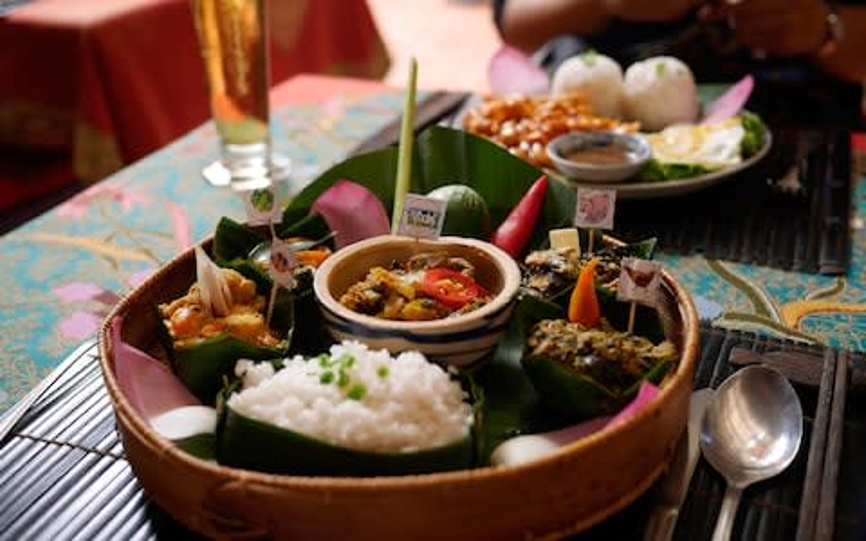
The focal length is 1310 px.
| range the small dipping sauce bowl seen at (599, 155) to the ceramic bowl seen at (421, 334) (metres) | 0.368 |
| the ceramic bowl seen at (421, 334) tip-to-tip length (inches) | 4.0 |
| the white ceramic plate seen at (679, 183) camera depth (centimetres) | 92.3 |
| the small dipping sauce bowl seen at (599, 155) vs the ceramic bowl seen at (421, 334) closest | ceramic bowl |
